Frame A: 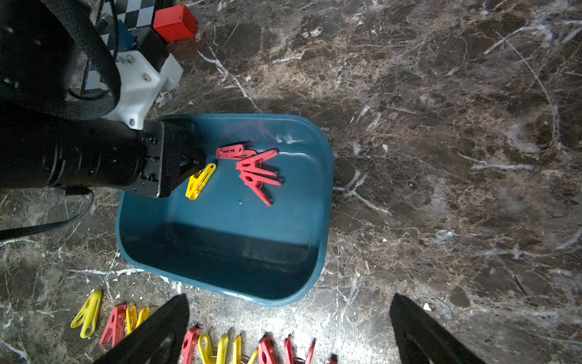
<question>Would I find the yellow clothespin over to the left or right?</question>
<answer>Left</answer>
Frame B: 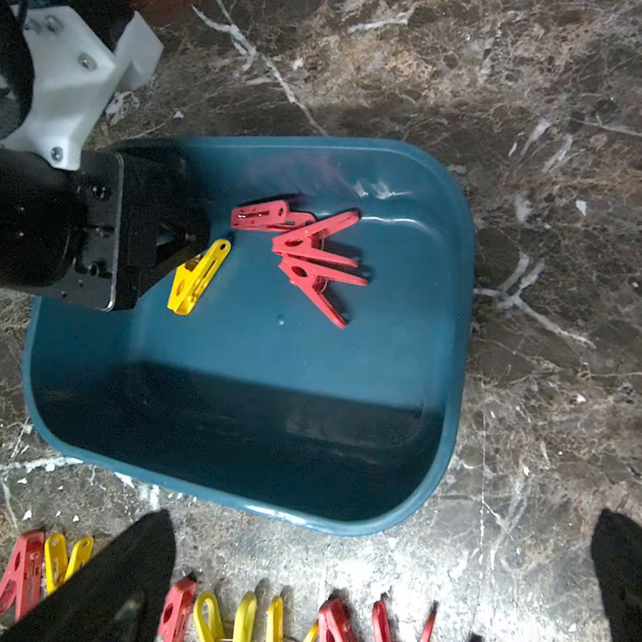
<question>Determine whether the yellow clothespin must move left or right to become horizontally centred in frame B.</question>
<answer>Right</answer>
